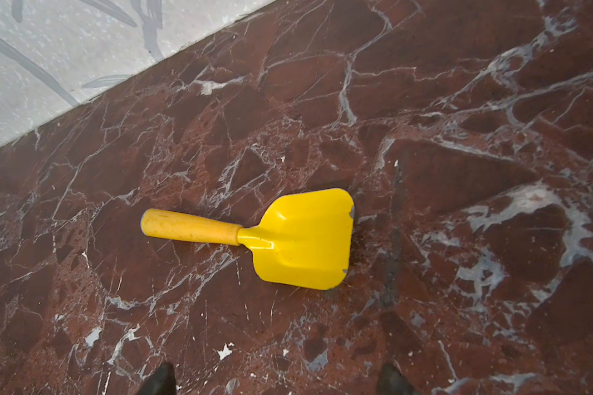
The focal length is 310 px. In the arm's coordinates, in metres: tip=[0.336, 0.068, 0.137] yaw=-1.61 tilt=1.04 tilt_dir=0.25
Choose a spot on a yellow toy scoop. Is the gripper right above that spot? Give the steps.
Yellow toy scoop: pixel (272, 238)
Where the gripper would land: (358, 380)
Error right in the picture: about -0.055 m
Error up in the picture: about 0.098 m
Picture right, in the arm's axes = (cos(yaw), sin(yaw)) = (cos(-1.61), sin(-1.61)) = (-0.039, -0.999)
Picture up, in the arm's axes = (-sin(yaw), cos(yaw)) = (0.999, -0.039)
Move = error right * picture right + error up * picture up = -0.055 * (-0.039, -0.999) + 0.098 * (0.999, -0.039) = (0.100, 0.051) m
Goal = tip + move = (0.336, 0.068) + (0.100, 0.051) = (0.436, 0.119) m
Length of the move = sqrt(0.100^2 + 0.051^2) = 0.112 m
Lined up (within 0.02 m)? 0.112 >= 0.02, so no
